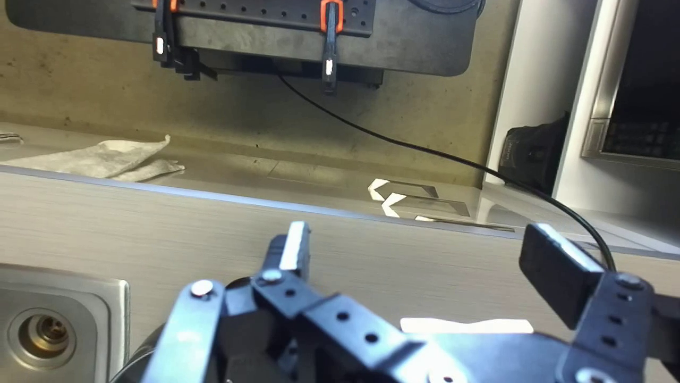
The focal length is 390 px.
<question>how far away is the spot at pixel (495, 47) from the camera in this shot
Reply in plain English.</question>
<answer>Relative to the camera, the spot at pixel (495, 47) sits at a depth of 1333 mm.</answer>
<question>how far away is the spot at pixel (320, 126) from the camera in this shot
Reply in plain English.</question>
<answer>Relative to the camera, the spot at pixel (320, 126) sits at a depth of 1407 mm.</answer>
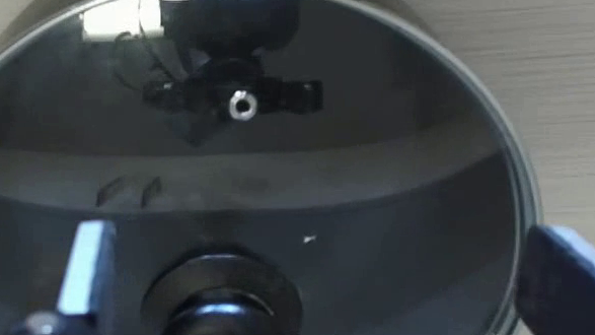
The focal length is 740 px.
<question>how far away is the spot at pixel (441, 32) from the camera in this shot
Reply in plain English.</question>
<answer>Relative to the camera, the spot at pixel (441, 32) sits at a depth of 378 mm.</answer>
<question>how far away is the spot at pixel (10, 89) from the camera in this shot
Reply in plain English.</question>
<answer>Relative to the camera, the spot at pixel (10, 89) sits at a depth of 269 mm.</answer>
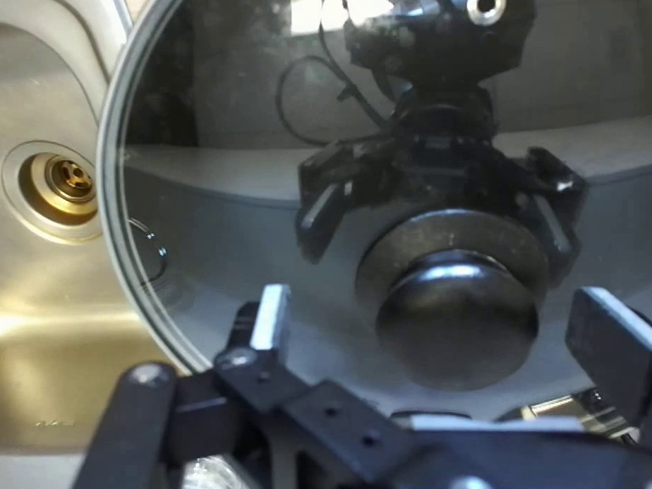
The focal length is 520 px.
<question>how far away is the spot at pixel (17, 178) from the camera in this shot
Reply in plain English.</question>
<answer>Relative to the camera, the spot at pixel (17, 178) sits at a depth of 556 mm.</answer>
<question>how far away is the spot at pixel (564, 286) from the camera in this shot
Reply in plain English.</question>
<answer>Relative to the camera, the spot at pixel (564, 286) sits at a depth of 220 mm.</answer>
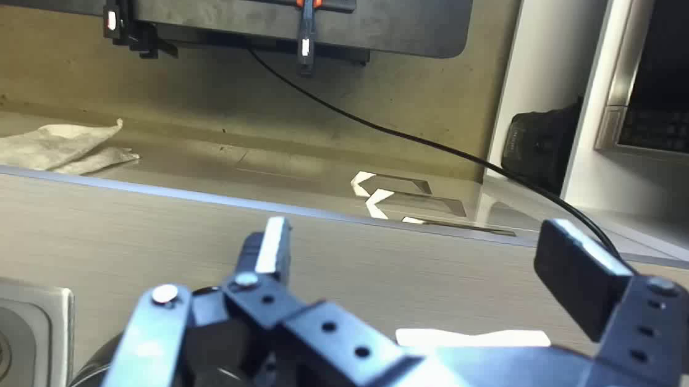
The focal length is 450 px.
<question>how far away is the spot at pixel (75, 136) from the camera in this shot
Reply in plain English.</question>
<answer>Relative to the camera, the spot at pixel (75, 136) sits at a depth of 849 mm.</answer>
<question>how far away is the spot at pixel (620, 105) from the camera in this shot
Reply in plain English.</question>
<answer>Relative to the camera, the spot at pixel (620, 105) sits at a depth of 884 mm.</answer>
